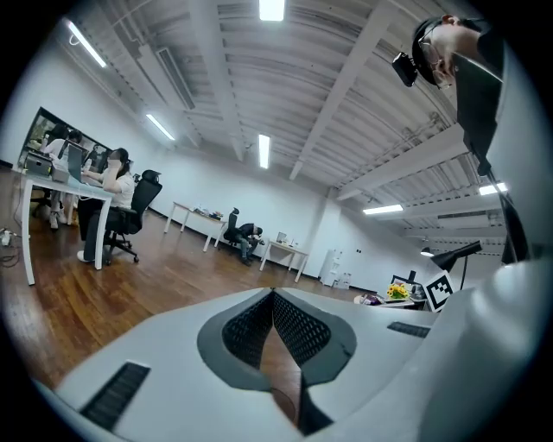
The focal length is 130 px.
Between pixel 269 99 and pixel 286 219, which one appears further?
pixel 286 219

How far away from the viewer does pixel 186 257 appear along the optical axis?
188.4 cm

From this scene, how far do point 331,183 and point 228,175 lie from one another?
308.0 cm

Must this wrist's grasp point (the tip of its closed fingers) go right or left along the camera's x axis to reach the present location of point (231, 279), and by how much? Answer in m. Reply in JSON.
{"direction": "left", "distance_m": 0.697}

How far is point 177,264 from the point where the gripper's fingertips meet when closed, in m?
2.074

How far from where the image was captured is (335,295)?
2.718 metres

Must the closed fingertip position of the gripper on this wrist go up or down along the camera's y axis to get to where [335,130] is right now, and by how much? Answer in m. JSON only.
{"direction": "up", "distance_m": 1.577}

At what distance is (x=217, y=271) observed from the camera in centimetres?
192.9

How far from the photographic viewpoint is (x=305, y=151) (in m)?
2.337

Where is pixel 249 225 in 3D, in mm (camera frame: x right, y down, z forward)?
(-645, 108, 3173)

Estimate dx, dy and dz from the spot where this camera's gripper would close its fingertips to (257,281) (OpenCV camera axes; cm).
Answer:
(-31.8, 100.9, 205.8)

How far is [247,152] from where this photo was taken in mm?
3697

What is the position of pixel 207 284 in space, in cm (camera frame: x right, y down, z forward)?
(-86.3, 80.7, 147.3)

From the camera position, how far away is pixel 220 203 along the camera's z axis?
3.651 m

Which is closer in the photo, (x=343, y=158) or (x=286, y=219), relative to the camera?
(x=343, y=158)

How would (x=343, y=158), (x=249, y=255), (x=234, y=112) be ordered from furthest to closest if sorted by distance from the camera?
1. (x=249, y=255)
2. (x=343, y=158)
3. (x=234, y=112)

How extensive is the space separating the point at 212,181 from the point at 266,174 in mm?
1629

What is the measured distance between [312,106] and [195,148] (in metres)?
3.847

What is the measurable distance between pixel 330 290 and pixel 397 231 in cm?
383.6

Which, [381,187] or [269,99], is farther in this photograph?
[381,187]

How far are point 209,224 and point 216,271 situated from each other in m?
2.084

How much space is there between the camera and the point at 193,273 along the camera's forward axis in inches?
61.45

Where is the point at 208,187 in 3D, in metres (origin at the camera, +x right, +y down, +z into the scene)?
(-2.006, -1.010, 3.627)

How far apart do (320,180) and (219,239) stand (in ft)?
11.393

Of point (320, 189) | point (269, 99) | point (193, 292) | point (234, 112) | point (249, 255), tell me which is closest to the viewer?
point (193, 292)

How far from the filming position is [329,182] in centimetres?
364.5

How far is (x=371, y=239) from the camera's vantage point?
4026mm
